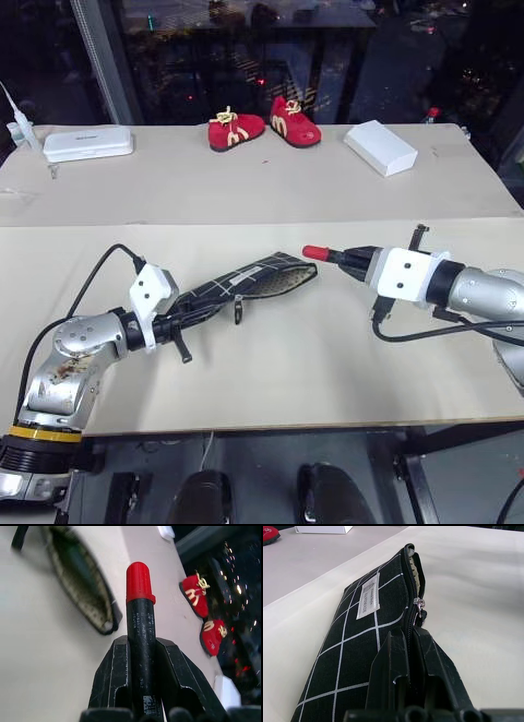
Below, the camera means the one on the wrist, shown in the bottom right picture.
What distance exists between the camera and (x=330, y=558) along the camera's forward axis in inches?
14.68

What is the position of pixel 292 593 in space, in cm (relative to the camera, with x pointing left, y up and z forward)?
(17.1, 5.2, 27.0)

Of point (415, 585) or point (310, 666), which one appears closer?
point (415, 585)

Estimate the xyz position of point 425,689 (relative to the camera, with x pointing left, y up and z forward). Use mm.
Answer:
(-13, -26, 63)

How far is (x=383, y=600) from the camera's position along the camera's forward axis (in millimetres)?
135

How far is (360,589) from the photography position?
0.18 metres

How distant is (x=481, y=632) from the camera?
0.20 metres

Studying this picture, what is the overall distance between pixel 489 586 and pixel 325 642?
0.28 metres

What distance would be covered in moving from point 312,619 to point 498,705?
0.778 ft

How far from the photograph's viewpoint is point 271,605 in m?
0.25

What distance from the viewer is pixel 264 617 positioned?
22.8 centimetres

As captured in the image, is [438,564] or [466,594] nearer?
[466,594]

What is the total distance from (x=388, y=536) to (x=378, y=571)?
381mm

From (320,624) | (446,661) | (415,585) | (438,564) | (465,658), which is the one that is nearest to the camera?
(446,661)

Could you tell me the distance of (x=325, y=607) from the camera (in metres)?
0.24

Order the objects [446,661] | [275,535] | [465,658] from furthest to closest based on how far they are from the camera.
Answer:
[275,535]
[465,658]
[446,661]

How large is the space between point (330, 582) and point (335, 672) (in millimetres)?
219

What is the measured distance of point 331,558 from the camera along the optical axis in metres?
0.37

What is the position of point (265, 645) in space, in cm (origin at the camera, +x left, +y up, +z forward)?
(15.4, -2.5, 19.1)

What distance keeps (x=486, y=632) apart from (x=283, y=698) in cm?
23.4

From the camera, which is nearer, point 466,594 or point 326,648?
point 326,648

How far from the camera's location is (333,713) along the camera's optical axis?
10.5cm

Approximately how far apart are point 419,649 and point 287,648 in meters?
0.18
